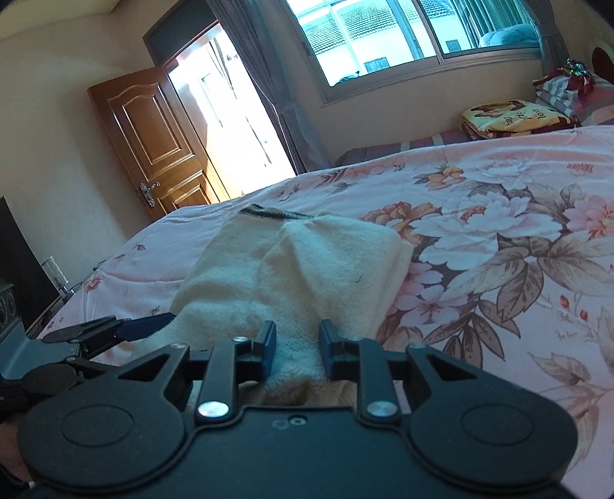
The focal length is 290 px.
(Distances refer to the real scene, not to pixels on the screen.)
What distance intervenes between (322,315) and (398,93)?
6.026 feet

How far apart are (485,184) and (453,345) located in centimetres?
22.0

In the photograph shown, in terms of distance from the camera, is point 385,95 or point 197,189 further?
point 197,189

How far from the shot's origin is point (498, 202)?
0.23 meters

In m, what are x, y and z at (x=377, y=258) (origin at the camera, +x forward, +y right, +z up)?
(0.177, 0.048, 0.003)

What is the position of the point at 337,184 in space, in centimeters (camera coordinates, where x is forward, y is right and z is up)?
(45.9, 5.9, 12.8)

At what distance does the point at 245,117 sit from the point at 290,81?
4.935 feet

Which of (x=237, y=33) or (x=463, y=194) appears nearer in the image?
(x=463, y=194)

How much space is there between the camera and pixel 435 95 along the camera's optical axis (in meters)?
1.41

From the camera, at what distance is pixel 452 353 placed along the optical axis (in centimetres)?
14.1

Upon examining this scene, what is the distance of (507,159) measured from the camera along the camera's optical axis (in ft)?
0.94

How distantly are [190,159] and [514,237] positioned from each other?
7.884 ft

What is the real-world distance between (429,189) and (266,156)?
308.9 centimetres

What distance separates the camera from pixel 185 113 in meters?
2.10

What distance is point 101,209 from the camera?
1.65 meters

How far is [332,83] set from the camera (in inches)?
67.61

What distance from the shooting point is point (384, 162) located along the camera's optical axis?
0.43m

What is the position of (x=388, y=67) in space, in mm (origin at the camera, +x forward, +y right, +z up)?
(1455, 555, 1231)

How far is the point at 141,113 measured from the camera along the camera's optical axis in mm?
1771

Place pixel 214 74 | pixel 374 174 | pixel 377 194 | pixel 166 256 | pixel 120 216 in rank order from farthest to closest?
pixel 214 74 → pixel 120 216 → pixel 166 256 → pixel 374 174 → pixel 377 194

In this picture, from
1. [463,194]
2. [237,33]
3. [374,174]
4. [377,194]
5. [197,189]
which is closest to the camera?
[463,194]

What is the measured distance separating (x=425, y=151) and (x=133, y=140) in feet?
6.94

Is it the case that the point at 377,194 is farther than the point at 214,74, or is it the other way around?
the point at 214,74
